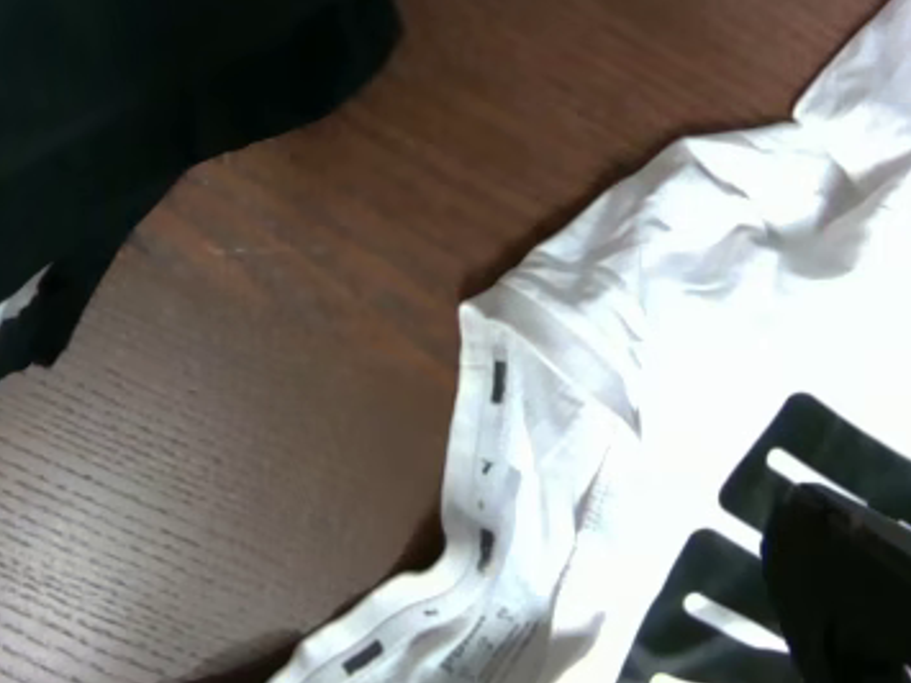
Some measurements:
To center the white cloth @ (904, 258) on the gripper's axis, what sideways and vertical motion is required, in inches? Move the gripper 7.4 inches to the right and 2.5 inches down.
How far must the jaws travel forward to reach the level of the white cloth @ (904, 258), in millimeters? 192 millimeters along the approach axis.
